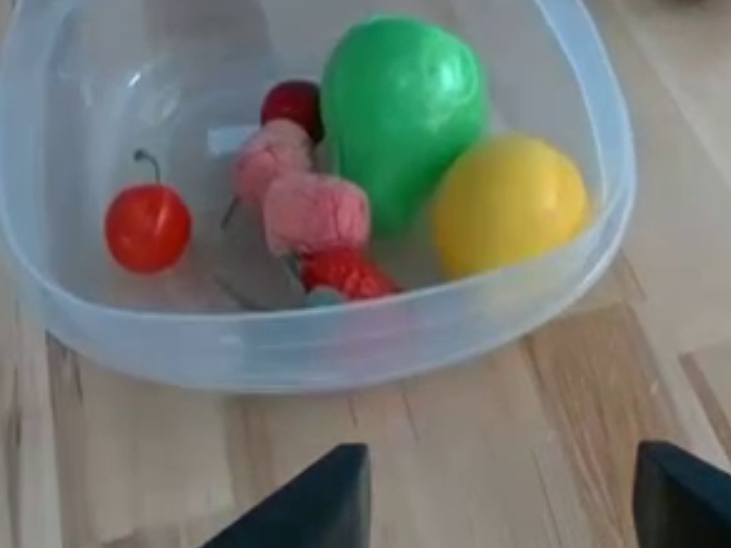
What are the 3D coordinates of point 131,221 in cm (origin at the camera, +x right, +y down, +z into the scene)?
(-6.6, -1.4, 24.1)

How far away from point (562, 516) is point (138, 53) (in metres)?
0.215

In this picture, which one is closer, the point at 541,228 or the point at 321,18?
the point at 541,228

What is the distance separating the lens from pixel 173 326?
0.185 meters

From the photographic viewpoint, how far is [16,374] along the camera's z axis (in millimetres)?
238

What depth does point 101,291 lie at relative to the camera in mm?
252

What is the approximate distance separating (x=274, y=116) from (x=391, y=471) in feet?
0.369

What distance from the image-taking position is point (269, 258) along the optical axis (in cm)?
25.3

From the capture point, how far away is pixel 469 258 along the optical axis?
0.220 meters

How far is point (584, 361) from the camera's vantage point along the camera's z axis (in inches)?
9.15

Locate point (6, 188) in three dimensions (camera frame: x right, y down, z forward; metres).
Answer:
(-0.087, -0.020, 0.209)

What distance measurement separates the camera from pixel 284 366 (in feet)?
0.633

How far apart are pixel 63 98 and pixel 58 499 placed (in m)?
0.128

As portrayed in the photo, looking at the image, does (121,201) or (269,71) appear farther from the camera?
(269,71)

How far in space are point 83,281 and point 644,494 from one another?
199mm

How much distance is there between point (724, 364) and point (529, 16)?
0.435 ft

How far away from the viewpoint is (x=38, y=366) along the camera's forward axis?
9.41 inches

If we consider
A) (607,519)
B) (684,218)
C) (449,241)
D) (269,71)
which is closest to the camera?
(607,519)

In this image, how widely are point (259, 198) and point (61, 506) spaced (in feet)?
0.321

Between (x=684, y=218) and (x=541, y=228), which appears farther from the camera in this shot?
(x=684, y=218)

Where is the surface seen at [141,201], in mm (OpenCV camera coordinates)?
(-63, -20, 242)

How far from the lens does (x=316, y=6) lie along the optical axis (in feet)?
1.020

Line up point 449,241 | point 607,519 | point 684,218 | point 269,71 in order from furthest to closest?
point 269,71, point 684,218, point 449,241, point 607,519
